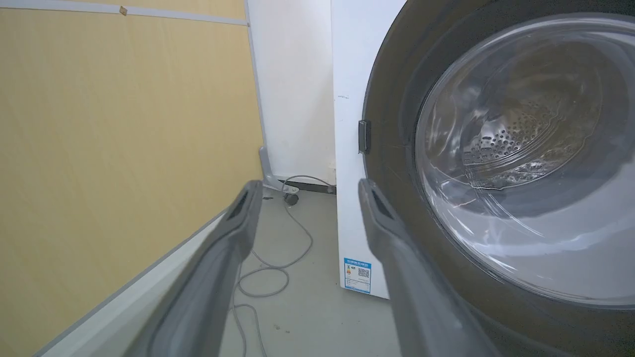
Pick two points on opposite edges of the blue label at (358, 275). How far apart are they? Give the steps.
Actual size ≈ 7.1 cm
Endpoints: (344, 275), (371, 276)
Apparent size = √((371 - 344)² + (276 - 275)²) = 27 px
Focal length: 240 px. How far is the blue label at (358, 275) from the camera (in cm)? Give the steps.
Depth = focal length · actual size / apparent size = 240 · 7.1 / 27 = 63.1 cm
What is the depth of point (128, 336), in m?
0.608
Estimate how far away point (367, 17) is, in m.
0.379
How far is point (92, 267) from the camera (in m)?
0.597
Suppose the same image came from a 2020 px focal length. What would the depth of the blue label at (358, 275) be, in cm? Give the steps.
Depth = focal length · actual size / apparent size = 2020 · 7.1 / 27 = 531.2 cm
